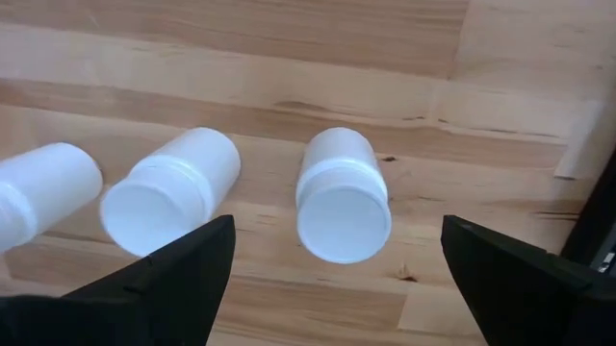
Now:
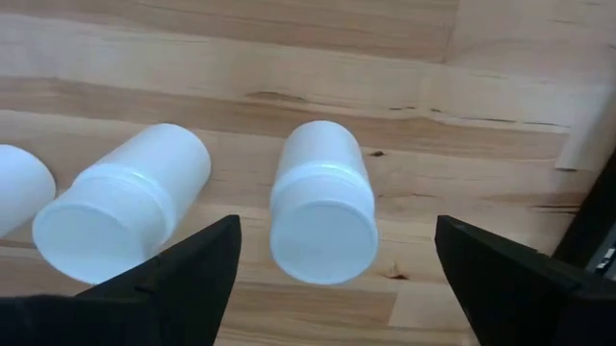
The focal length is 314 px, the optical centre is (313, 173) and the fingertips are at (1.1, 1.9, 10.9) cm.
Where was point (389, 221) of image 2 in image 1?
[398, 222]
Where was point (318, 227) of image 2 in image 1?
[339, 209]
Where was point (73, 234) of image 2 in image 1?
[135, 210]
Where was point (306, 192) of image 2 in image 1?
[328, 180]
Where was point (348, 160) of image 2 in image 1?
[364, 157]
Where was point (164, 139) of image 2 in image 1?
[202, 139]
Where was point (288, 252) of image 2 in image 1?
[312, 230]
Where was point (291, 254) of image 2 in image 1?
[315, 232]
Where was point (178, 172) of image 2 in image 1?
[216, 167]
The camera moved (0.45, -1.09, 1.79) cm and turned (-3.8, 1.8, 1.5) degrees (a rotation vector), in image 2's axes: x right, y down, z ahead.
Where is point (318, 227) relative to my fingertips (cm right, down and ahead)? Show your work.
Match in image 1: (339, 209)
Lens distortion: small
Corrected for the turn = (339, 209) rotated by (3.8, -1.8, -1.5) degrees = (330, 187)
Parallax in y = 187 - 227 = -40 px
Pixels from centre = 187 - 173 = 14 px
Depth = (focal length * move down - pixels from centre * move ahead) / parallax = (314 * (-1.09) - 14 * 1.79) / (-40) = (-342.26 - 25.06) / (-40) = -367.32 / (-40) = 9.2 cm
Right of the camera = (x - centre x) * depth / focal length = (318 - 313) * 9.2 / 314 = 0.1 cm
Down from the camera = (y - centre y) * depth / focal length = (227 - 173) * 9.2 / 314 = 1.6 cm
Offset = (right, down, depth) - fingertips = (0.1, 1.6, 9.2) - (1.1, 1.9, 10.9) = (-1.0, -0.3, -1.7) cm
Between the fingers? yes
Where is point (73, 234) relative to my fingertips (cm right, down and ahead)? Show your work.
Match in image 1: (135, 210)
Lens distortion: small
Corrected for the turn = (135, 210) rotated by (3.8, -1.8, -1.5) degrees = (124, 194)
Parallax in x = 124 - 73 = 51 px
Pixels from centre = 124 - 313 = -189 px
Depth = (focal length * move right - pixels from centre * move ahead) / parallax = (314 * 0.45 - (-189) * 1.79) / 51 = (141.3 - (-338.31)) / 51 = 479.61 / 51 = 9.4 cm
Right of the camera = (x - centre x) * depth / focal length = (73 - 313) * 9.4 / 314 = -7.2 cm
Down from the camera = (y - centre y) * depth / focal length = (234 - 173) * 9.4 / 314 = 1.8 cm
Offset = (right, down, depth) - fingertips = (-7.2, 1.8, 9.4) - (1.1, 1.9, 10.9) = (-8.3, -0.1, -1.5) cm
Between the fingers? no
